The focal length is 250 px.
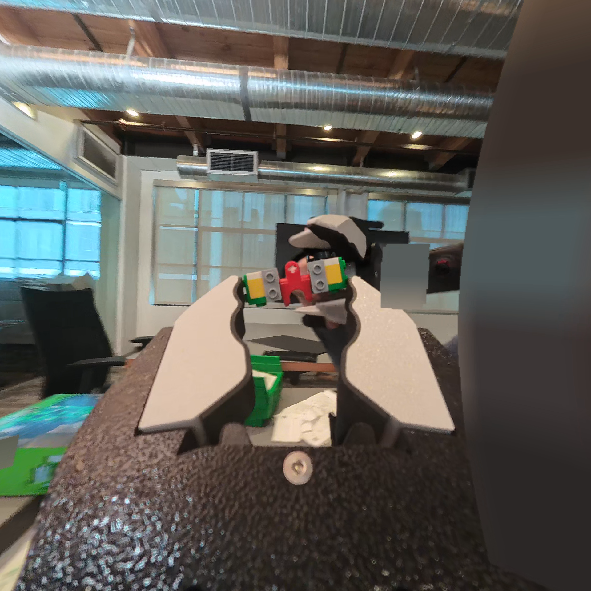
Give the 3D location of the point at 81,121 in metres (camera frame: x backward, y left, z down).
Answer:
(-2.990, 2.578, -2.099)

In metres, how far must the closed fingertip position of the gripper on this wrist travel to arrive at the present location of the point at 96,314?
1.716

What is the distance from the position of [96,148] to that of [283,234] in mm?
2770

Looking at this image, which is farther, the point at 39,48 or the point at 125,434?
the point at 39,48

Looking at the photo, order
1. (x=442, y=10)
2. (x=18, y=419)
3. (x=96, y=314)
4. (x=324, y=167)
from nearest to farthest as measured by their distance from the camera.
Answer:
1. (x=18, y=419)
2. (x=96, y=314)
3. (x=442, y=10)
4. (x=324, y=167)

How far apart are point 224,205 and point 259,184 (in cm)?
72.4

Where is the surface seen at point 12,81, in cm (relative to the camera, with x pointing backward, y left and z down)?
(-210.2, 239.7, -181.5)

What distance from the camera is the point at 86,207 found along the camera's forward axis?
4174mm

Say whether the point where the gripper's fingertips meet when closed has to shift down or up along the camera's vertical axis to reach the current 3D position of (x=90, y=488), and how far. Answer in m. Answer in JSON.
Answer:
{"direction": "down", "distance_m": 0.048}

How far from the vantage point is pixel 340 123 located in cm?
248.7

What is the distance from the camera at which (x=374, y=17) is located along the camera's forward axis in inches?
62.24

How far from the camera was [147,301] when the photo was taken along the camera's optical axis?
13.699ft

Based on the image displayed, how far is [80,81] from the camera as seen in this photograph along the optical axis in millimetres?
2099

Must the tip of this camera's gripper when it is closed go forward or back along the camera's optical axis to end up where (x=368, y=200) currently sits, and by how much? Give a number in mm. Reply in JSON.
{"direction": "forward", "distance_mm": 4274}

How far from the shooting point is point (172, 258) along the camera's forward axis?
4.278 metres

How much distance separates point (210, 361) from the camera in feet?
0.255

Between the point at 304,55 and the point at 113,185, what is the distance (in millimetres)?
3098

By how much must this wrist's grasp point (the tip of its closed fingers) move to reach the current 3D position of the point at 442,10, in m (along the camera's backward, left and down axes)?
(-1.393, -0.913, -1.757)

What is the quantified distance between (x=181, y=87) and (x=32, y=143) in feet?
5.576

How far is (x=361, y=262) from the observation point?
0.814 ft

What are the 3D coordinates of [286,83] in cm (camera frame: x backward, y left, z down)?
(-214.8, 7.6, -183.9)

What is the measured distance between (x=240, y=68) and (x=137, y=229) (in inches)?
119.52

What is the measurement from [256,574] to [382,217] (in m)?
4.952

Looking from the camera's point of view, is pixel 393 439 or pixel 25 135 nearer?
pixel 393 439

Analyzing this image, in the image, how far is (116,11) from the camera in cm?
163.2

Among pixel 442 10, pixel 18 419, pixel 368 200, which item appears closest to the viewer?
pixel 18 419

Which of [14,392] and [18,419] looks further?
[14,392]
